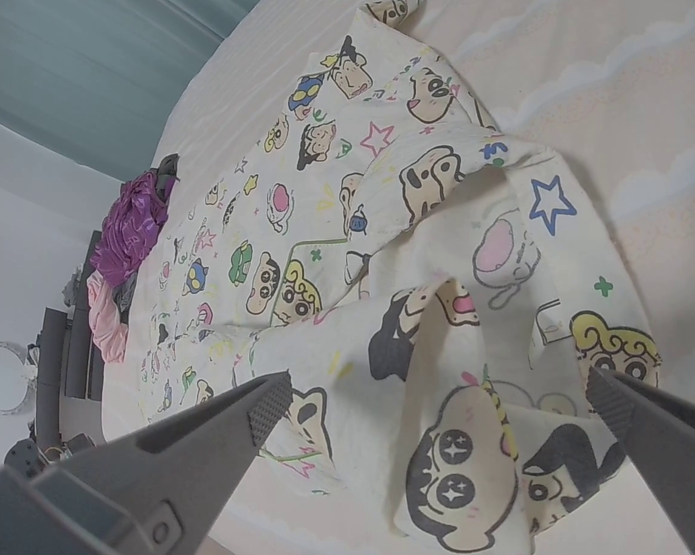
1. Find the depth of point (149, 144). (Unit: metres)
Approximately 1.928 m.
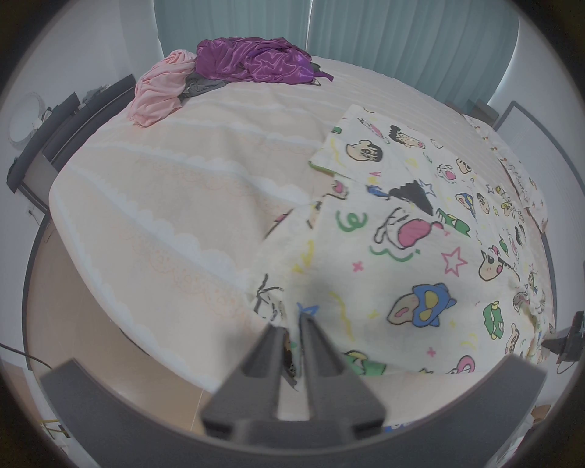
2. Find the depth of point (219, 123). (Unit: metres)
Approximately 0.182 m.
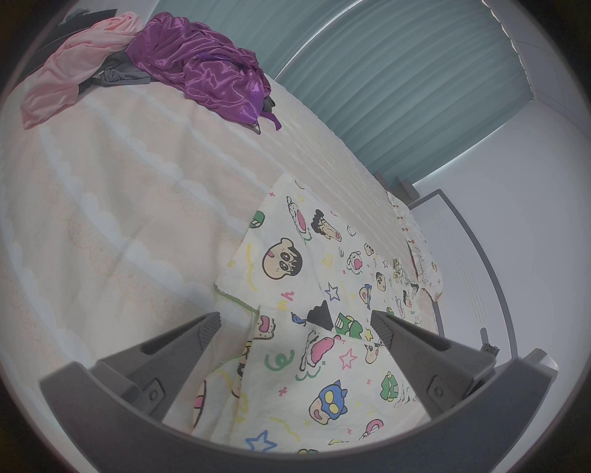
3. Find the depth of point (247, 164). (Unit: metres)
Approximately 0.204 m.
